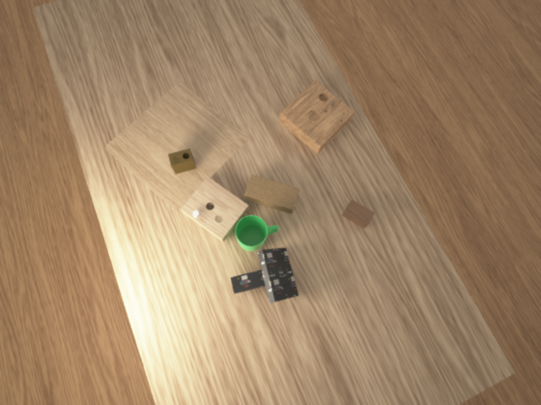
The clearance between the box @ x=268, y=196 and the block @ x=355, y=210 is 5.7 inches.
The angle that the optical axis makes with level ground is 73 deg.
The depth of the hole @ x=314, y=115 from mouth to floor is 0.4 inches.
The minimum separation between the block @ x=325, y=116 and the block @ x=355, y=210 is 7.2 inches.
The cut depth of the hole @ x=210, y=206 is 1.1 inches.
